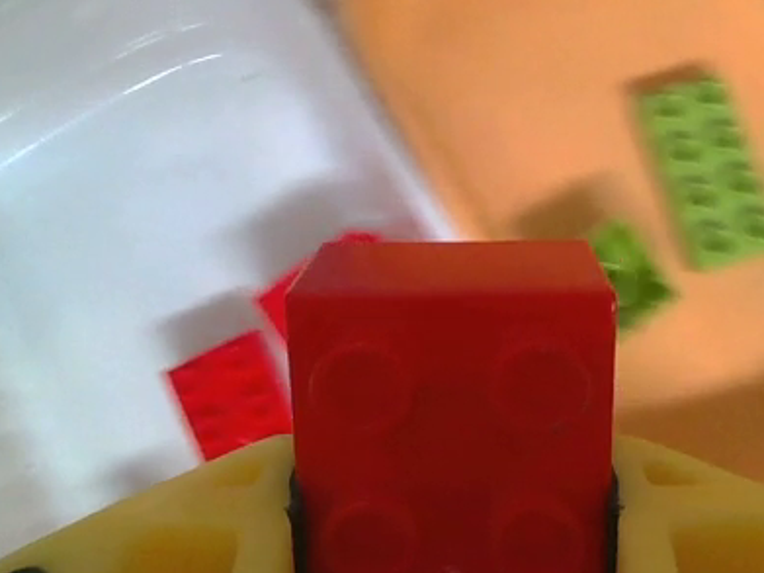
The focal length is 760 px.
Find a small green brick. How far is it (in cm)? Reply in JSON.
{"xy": [641, 292], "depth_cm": 24.1}
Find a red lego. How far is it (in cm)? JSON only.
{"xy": [452, 364], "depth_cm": 7.2}
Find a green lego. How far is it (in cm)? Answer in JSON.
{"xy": [716, 190], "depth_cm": 25.8}
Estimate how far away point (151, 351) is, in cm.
25.6
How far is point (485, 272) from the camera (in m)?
0.077
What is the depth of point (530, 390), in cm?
7.2
